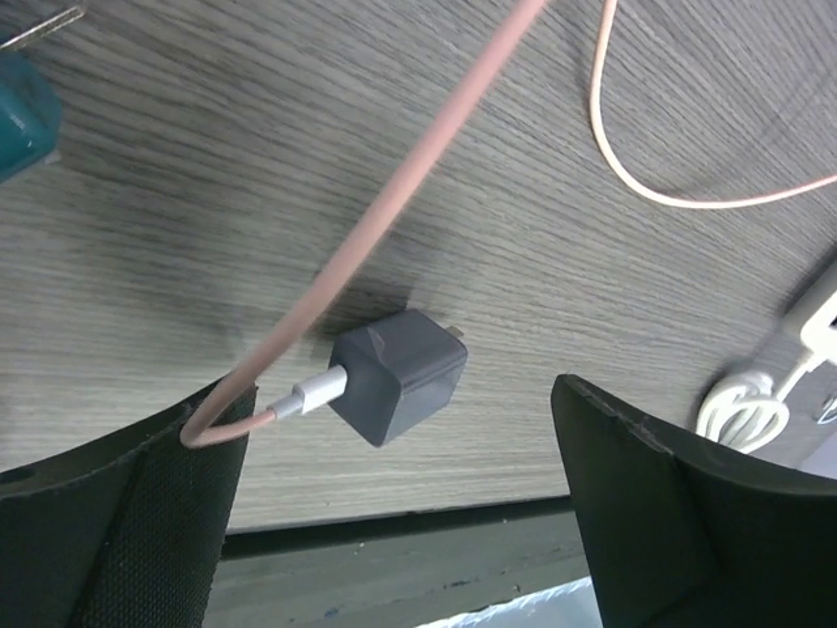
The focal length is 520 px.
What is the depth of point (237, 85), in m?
0.112
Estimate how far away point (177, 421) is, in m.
0.101
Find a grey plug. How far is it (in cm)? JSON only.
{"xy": [402, 363], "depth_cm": 14.9}
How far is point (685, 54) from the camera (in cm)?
16.5
